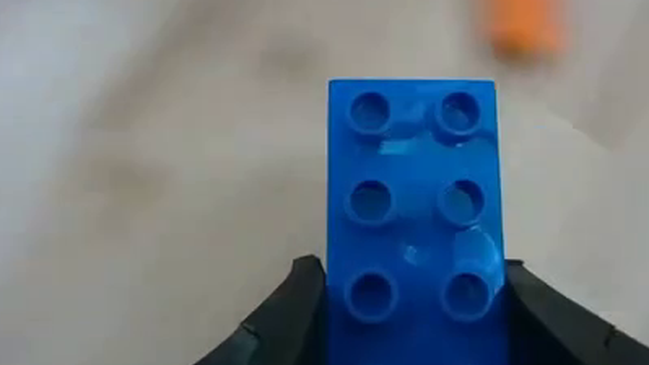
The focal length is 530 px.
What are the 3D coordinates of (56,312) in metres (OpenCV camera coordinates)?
(-0.096, 0.046, 0.195)

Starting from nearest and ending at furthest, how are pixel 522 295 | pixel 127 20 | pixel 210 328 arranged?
pixel 522 295 → pixel 210 328 → pixel 127 20

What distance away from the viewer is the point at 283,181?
0.205 m

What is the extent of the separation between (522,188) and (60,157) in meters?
0.178

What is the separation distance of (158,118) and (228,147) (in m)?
0.029

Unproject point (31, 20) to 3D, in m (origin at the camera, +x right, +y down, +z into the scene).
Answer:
(-0.113, -0.063, 0.215)

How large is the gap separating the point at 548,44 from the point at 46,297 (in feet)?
0.722

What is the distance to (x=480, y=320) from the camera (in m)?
0.087

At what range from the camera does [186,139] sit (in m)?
0.207

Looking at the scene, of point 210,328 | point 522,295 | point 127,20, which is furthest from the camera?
point 127,20

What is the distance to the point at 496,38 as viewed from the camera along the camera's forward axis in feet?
0.713

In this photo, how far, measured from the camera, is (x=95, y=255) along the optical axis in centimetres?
19.9

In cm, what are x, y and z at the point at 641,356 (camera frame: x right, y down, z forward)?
(4.1, 2.2, 6.4)

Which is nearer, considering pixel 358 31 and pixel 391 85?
pixel 391 85

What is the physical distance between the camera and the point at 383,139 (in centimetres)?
9.6

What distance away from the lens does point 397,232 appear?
0.299ft

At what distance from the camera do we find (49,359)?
0.192 meters

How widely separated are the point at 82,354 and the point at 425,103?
16.1 cm

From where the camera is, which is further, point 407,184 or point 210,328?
point 210,328

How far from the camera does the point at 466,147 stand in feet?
0.310

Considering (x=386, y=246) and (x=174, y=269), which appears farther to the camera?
(x=174, y=269)

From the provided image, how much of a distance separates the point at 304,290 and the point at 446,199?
0.096ft

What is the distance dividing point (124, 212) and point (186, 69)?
0.060 metres
